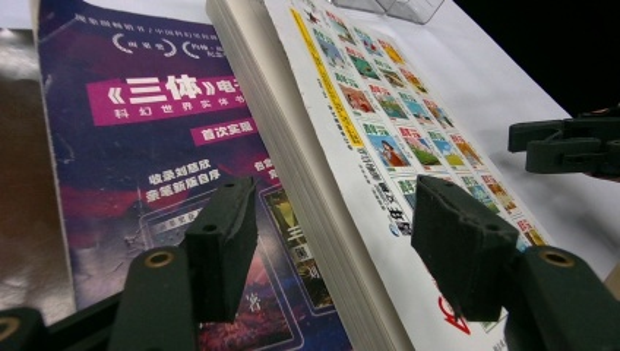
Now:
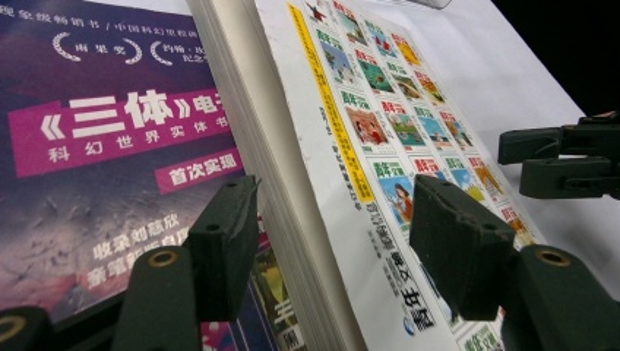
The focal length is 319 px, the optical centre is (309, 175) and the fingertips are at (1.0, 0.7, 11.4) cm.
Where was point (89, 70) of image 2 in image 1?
[139, 59]
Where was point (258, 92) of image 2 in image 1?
[269, 71]
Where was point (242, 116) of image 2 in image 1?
[256, 89]
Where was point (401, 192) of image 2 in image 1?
[387, 146]
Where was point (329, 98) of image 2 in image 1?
[325, 74]
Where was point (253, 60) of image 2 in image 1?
[263, 47]
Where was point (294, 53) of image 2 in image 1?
[295, 40]
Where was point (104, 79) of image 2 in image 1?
[150, 66]
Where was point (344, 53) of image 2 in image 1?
[336, 47]
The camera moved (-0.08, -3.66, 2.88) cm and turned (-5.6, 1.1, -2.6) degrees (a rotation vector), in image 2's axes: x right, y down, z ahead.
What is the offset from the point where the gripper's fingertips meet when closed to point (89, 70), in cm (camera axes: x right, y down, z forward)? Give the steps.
Same point in image 1: (139, 59)
Lens distortion: small
Without the rotation = (139, 59) rotated by (5.6, -1.1, 2.6) degrees = (130, 12)
Disparity in y = 12 - 70 = -58 px
Pixels from centre = 12 - 175 = -163 px
Depth = (focal length * move down - pixels from centre * move ahead) / disparity = (319 * (-3.66) - (-163) * 2.88) / (-58) = (-1167.54 - (-469.44)) / (-58) = -698.1 / (-58) = 12.0 cm
Right of the camera ≈ -8.4 cm
Down from the camera ≈ -4.0 cm
Offset = (right, down, depth) - fingertips = (-8.4, -4.0, 12.0) - (1.0, 0.7, 11.4) = (-9.4, -4.7, 0.6) cm
If I closed now, would that point be between the fingertips? no
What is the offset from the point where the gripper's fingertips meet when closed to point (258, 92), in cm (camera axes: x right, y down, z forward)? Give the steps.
Same point in image 1: (269, 71)
Lens distortion: small
Without the rotation = (269, 71) rotated by (5.6, -1.1, 2.6) degrees = (267, 33)
Disparity in y = 33 - 92 = -59 px
Pixels from centre = 33 - 175 = -142 px
Depth = (focal length * move down - pixels from centre * move ahead) / disparity = (319 * (-3.66) - (-142) * 2.88) / (-59) = (-1167.54 - (-408.96)) / (-59) = -758.58 / (-59) = 12.9 cm
Right of the camera = (x - centre x) * depth / focal length = (258 - 309) * 12.9 / 319 = -2.1 cm
Down from the camera = (y - centre y) * depth / focal length = (92 - 175) * 12.9 / 319 = -3.4 cm
Offset = (right, down, depth) - fingertips = (-2.1, -3.4, 12.9) - (1.0, 0.7, 11.4) = (-3.1, -4.1, 1.5) cm
If I closed now, would that point be between the fingertips? no
